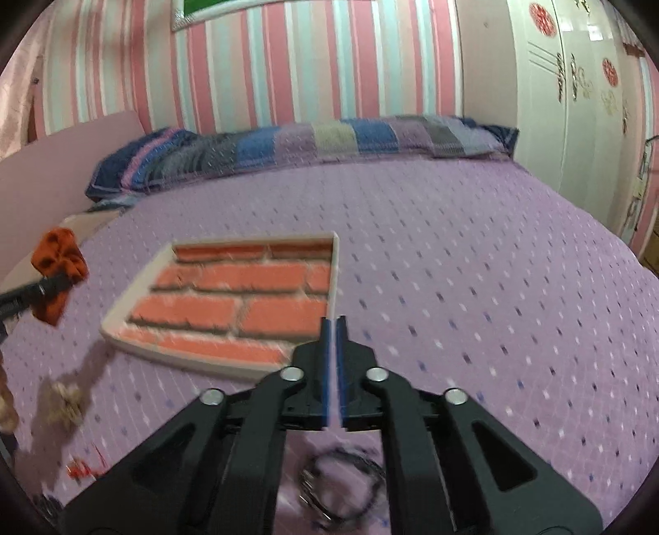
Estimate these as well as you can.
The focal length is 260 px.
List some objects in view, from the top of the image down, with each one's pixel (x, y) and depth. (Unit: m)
- patchwork blanket: [168, 158], 0.975 m
- brick pattern tray: [241, 308], 0.319 m

